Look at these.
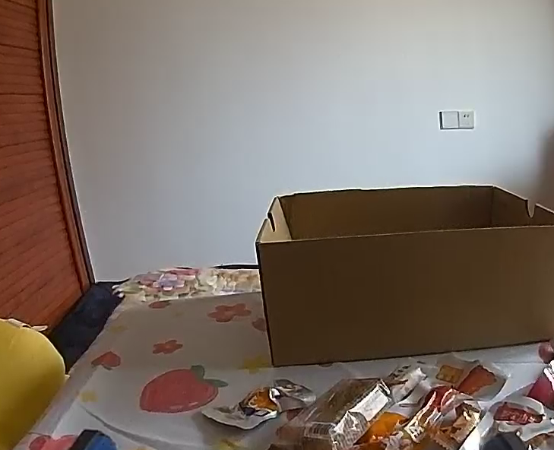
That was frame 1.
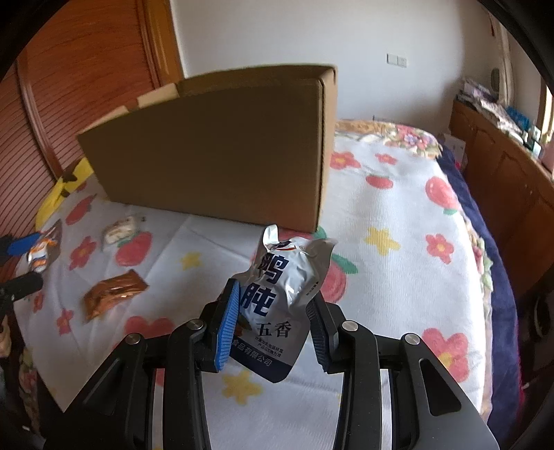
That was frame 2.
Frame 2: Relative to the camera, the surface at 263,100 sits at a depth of eleven centimetres.
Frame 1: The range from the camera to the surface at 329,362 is forty-two centimetres.
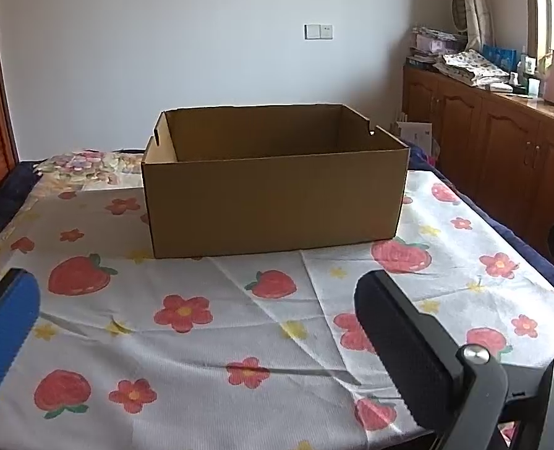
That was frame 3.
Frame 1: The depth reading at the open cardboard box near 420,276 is thirty-nine centimetres.
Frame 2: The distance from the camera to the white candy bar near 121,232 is nineteen centimetres.
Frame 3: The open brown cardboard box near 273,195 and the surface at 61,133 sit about two hundred five centimetres from each other.
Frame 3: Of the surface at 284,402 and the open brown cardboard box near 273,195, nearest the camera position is the surface at 284,402.
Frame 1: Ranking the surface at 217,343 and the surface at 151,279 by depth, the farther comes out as the surface at 151,279.
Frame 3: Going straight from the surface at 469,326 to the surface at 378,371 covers twelve centimetres.
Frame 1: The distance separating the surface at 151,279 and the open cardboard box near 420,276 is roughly one hundred twelve centimetres.
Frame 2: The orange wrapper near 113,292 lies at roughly thirteen centimetres from the camera.
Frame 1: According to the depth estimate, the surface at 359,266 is thirty-nine centimetres from the camera.
